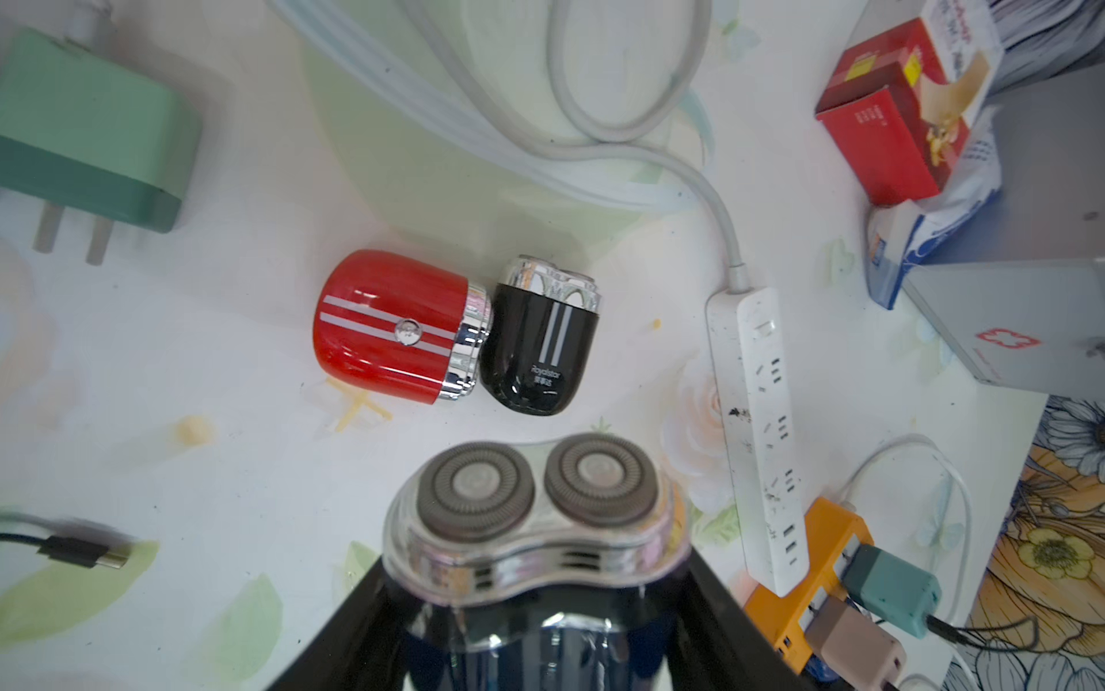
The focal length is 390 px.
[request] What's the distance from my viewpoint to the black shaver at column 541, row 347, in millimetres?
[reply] 183
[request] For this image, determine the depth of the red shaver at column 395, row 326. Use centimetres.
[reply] 15.7
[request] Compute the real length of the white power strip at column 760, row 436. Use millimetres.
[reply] 220
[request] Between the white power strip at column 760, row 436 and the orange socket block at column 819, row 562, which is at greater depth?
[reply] orange socket block
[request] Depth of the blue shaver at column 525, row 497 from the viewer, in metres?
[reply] 0.069
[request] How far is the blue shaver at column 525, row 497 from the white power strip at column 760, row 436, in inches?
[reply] 10.0
